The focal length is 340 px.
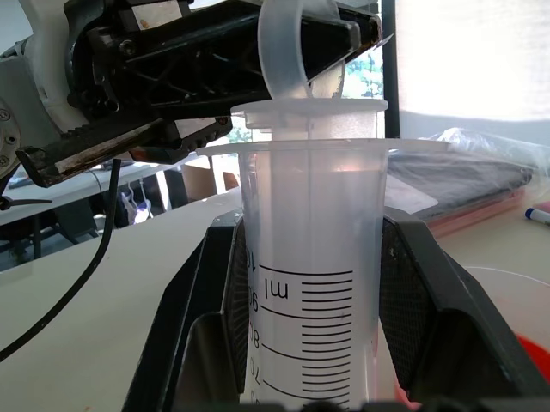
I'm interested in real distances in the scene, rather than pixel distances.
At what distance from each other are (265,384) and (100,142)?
3.39 inches

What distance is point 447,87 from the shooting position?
81.5 cm

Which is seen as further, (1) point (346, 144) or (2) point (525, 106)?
(2) point (525, 106)

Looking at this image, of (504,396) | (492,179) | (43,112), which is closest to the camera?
(504,396)

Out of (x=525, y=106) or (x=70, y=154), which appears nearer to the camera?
(x=70, y=154)

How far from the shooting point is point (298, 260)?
77mm

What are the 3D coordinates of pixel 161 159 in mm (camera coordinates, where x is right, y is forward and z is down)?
(-40, 125, -17)

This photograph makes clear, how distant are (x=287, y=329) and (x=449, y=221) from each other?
40.9 centimetres

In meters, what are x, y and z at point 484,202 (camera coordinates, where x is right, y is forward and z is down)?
(0.276, 0.433, -0.004)

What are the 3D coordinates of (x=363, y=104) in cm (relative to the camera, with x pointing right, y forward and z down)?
(2.2, 7.8, -2.3)

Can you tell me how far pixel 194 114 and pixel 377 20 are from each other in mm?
59

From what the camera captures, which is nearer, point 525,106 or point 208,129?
point 208,129

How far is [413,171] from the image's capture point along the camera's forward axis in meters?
0.514

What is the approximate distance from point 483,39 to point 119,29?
0.831 meters

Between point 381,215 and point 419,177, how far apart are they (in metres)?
0.456

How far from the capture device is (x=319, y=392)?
0.085 meters

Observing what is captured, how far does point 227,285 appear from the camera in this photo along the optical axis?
66 millimetres

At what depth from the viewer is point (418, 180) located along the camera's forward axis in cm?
48.5

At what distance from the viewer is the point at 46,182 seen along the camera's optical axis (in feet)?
0.315

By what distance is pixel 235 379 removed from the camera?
0.069m

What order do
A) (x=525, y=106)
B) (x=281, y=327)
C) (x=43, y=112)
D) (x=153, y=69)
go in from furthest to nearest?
(x=525, y=106)
(x=43, y=112)
(x=153, y=69)
(x=281, y=327)

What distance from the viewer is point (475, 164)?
1.628 ft

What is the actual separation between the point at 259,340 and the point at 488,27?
0.857 metres
